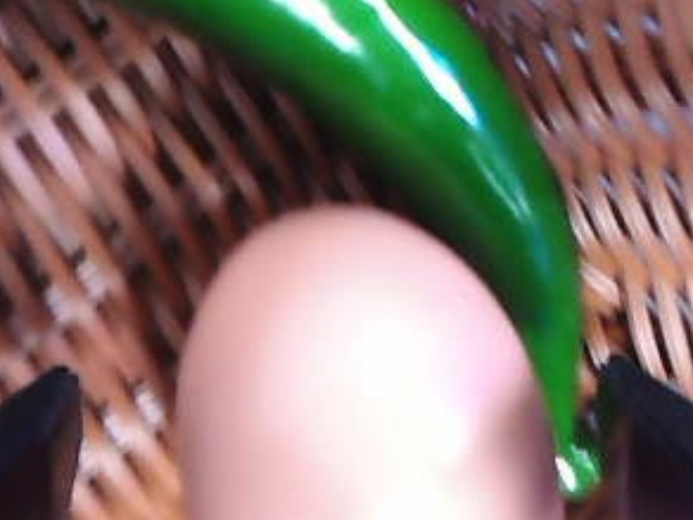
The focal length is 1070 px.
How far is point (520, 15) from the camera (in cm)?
13.5
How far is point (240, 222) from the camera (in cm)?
14.7
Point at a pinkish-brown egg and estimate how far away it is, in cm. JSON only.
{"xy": [364, 445], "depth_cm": 11.5}
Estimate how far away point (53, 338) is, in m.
0.14
